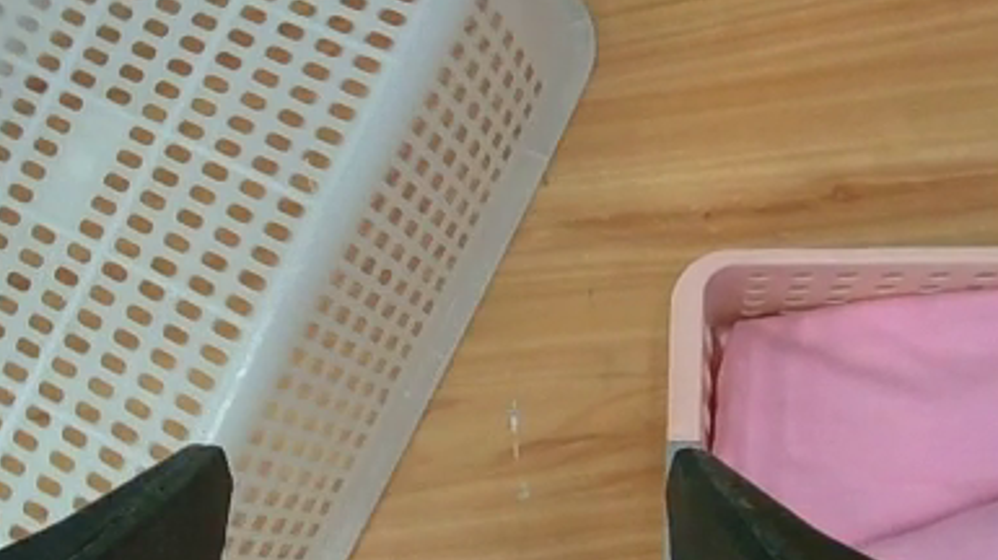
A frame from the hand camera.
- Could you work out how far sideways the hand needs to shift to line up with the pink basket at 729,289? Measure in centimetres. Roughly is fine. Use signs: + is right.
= 9
